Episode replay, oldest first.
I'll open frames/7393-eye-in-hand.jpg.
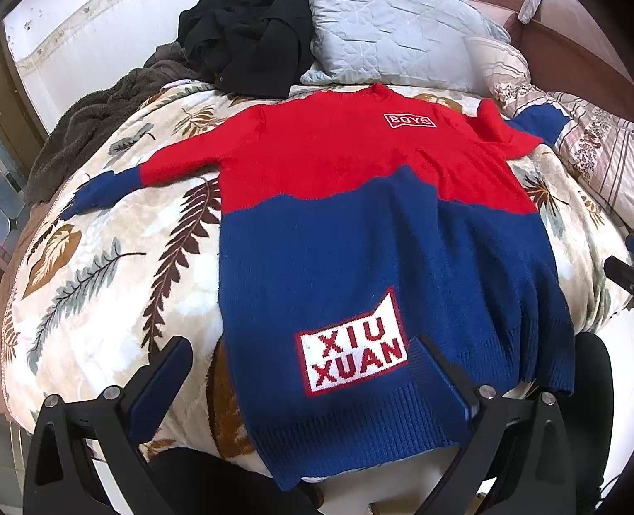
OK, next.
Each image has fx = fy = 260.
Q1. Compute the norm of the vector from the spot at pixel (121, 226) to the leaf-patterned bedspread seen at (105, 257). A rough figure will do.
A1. 4 centimeters

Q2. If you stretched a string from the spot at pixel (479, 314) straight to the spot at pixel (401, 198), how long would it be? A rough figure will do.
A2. 12 centimeters

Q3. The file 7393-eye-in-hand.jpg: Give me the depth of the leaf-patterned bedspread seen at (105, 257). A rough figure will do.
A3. 21 centimeters

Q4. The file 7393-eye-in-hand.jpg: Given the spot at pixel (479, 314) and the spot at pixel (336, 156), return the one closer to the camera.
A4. the spot at pixel (479, 314)

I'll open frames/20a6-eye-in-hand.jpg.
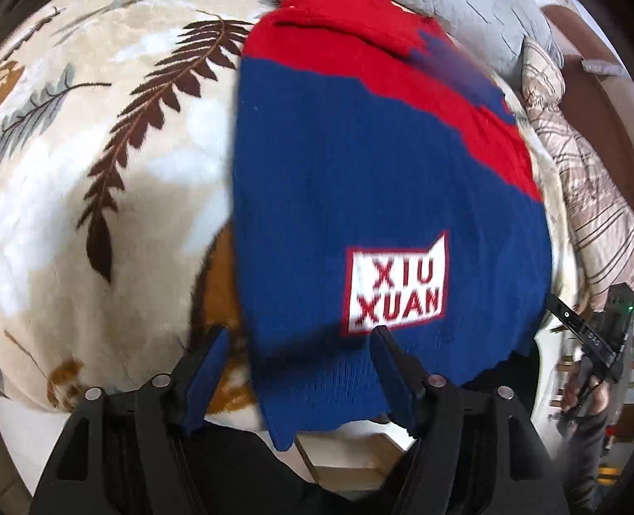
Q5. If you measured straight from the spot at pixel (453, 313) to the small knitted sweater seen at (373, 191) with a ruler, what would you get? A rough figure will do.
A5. 9 centimeters

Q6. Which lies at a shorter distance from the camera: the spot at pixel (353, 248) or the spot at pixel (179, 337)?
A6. the spot at pixel (179, 337)

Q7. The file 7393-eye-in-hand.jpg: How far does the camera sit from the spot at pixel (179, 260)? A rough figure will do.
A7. 22 centimeters

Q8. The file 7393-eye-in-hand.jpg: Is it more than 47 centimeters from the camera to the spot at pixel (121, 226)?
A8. no

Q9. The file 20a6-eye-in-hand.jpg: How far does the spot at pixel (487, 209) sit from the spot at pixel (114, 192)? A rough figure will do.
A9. 26 centimeters

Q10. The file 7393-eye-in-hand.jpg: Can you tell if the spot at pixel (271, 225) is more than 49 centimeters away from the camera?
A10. no

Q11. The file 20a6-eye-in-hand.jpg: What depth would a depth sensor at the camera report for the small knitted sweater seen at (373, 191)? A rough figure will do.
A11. 13 centimeters

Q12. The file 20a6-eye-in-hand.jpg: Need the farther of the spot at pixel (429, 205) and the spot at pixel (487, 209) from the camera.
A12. the spot at pixel (487, 209)

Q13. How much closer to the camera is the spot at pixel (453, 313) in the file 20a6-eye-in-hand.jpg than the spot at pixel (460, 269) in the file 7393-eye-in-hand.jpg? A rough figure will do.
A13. 3 centimeters

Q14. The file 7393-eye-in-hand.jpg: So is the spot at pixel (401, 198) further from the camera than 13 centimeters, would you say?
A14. yes

